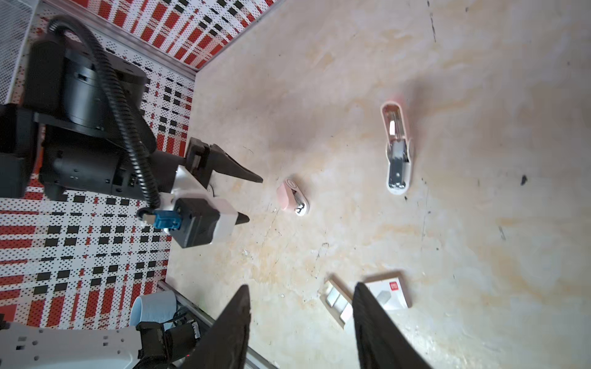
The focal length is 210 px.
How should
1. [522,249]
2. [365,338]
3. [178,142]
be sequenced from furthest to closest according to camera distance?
[178,142] → [522,249] → [365,338]

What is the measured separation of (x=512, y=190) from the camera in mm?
200

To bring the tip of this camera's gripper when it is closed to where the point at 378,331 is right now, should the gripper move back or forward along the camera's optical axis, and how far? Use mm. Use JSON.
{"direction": "back", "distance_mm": 30}

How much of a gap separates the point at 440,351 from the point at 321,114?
0.333m

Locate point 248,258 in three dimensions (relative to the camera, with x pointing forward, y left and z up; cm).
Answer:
(43.4, 10.7, -15.4)

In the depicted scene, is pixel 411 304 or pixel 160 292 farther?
pixel 160 292

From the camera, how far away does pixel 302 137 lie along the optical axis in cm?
38.8

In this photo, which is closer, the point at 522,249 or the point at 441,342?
the point at 522,249

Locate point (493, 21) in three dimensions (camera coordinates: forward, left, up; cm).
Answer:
(22.9, -21.6, 16.6)

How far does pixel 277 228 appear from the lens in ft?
1.290

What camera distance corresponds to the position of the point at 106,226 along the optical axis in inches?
24.76

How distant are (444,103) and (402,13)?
0.493 feet

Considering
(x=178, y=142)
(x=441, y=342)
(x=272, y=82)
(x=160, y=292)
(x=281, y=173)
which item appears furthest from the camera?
(x=178, y=142)

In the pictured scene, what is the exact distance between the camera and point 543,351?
17.4 cm

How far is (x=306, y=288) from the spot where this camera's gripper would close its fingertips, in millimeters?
264

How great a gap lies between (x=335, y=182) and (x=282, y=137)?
0.515 ft

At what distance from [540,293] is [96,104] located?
41.3 cm

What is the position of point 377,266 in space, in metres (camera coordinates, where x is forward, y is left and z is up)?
(0.269, -0.101, -0.105)

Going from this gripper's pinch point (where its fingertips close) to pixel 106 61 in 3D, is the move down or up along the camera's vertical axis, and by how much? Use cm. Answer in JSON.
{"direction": "up", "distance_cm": 13.5}

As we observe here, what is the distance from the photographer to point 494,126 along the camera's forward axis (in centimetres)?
21.6

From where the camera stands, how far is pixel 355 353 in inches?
2.62

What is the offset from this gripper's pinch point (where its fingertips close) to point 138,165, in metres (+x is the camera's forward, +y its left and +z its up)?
(0.069, 0.126, 0.061)

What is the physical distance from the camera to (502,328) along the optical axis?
191mm

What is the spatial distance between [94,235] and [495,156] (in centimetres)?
91.6

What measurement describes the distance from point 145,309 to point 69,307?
0.225 metres

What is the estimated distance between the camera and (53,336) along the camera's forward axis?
0.975 ft
